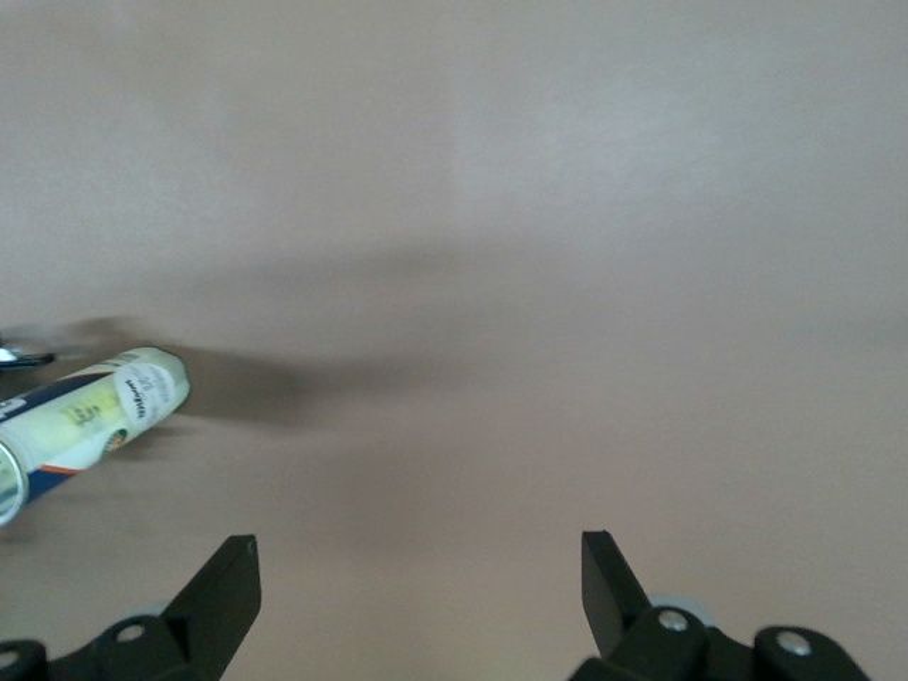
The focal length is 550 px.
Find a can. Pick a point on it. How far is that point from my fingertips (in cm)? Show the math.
Where the fingertips would meet: pixel (421, 542), depth ~ 16.4 cm
Can: pixel (61, 426), depth ~ 39.4 cm
Ahead = object depth - fingertip depth = 39.4 - 16.4 = 23.0 cm
Right of the fingertips ~ -27.6 cm
Down from the fingertips ~ 0.1 cm
Total distance = sqrt(ahead**2 + right**2 + down**2) = sqrt(23.0**2 + (-27.6)**2 + 0.1**2) = 35.9 cm
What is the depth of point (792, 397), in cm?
50.8
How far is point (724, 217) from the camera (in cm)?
47.2
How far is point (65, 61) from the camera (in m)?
0.484
